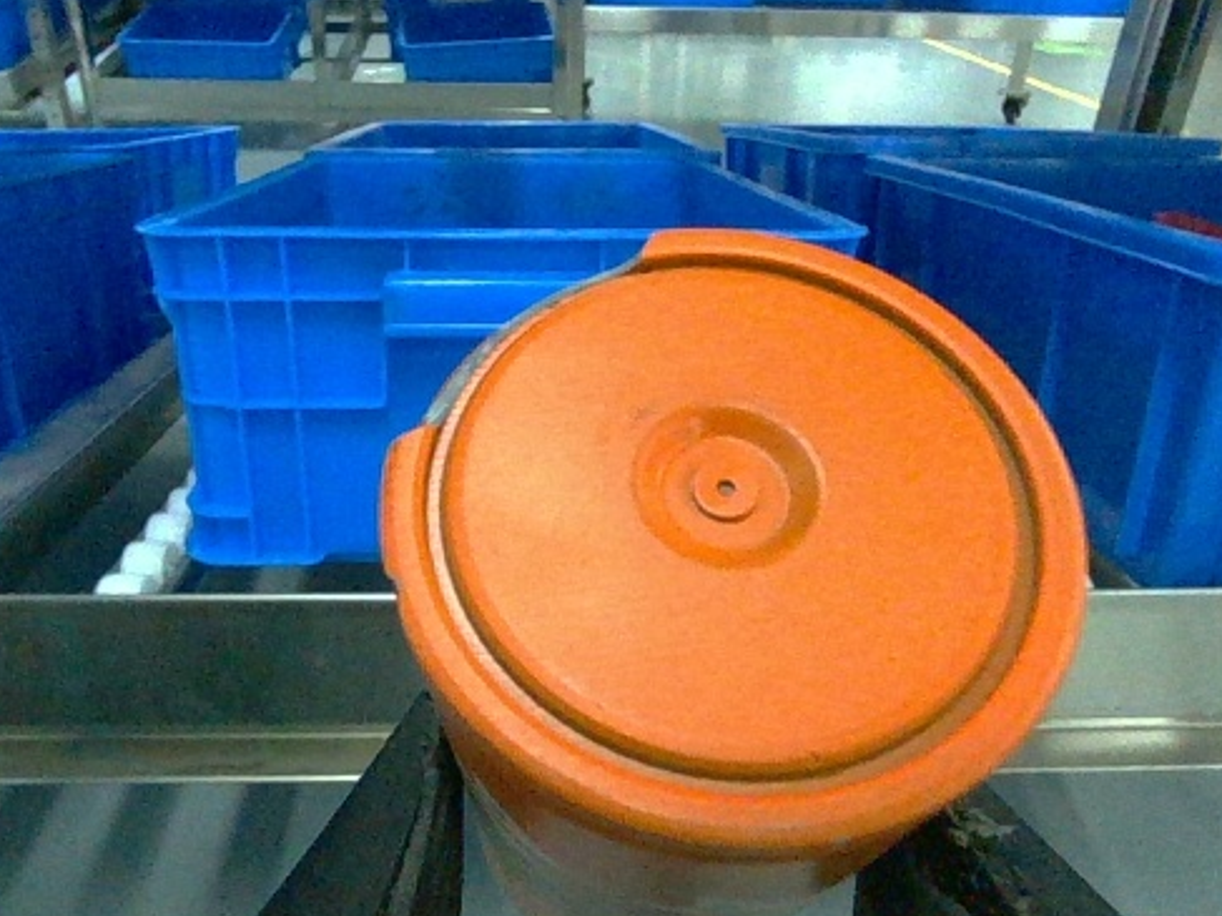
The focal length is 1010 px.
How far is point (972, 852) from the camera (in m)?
0.073
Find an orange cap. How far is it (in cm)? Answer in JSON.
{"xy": [738, 545], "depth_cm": 6.4}
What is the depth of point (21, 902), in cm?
73.0
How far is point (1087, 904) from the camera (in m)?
0.068
